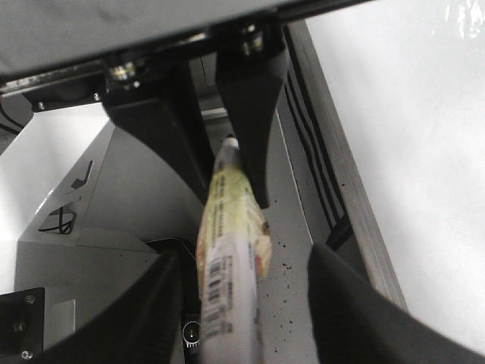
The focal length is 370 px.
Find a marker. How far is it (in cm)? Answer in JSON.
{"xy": [228, 220], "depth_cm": 11.9}
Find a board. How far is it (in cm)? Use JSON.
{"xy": [408, 151], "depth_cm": 27.3}
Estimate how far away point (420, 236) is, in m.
0.26
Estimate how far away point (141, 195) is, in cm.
123.2
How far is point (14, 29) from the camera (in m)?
0.09
